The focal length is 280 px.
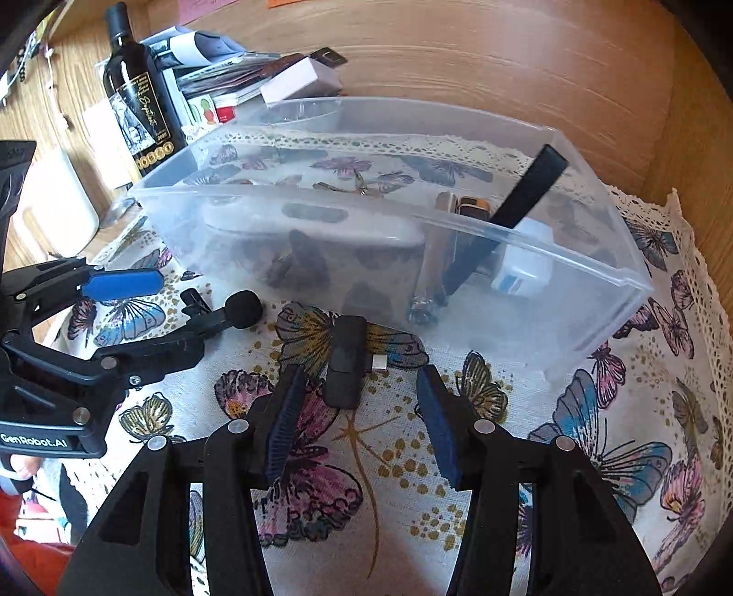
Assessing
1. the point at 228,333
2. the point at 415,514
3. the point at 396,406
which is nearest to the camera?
the point at 415,514

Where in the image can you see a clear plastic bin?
(596, 275)

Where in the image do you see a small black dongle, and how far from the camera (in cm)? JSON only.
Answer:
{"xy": [346, 367], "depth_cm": 11.9}

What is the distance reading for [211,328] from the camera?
0.132 metres

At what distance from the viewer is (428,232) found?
82 millimetres

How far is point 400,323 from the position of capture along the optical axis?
13.3cm

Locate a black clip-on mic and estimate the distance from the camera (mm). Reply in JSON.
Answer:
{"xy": [238, 312], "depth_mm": 134}

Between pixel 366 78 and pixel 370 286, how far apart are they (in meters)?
0.310

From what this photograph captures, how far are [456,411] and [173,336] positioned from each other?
0.394 feet

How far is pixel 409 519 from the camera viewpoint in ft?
0.279

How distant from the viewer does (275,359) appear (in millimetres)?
131

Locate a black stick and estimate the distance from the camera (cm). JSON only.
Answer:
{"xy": [518, 202], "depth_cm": 6.7}

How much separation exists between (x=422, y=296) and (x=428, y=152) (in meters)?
0.211

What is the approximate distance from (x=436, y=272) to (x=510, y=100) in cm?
29.9

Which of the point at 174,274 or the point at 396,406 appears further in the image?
the point at 174,274

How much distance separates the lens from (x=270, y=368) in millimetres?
129

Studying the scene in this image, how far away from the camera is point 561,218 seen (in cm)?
18.8

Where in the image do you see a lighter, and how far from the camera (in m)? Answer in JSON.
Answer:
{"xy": [442, 239], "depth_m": 0.082}

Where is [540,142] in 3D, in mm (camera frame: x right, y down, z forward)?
(134, -120, 153)

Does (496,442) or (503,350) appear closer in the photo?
(496,442)

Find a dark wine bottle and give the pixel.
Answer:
(138, 101)

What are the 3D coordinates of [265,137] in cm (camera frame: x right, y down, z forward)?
(-10.3, -18.1, 25.5)

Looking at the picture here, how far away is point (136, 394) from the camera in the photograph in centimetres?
11.9
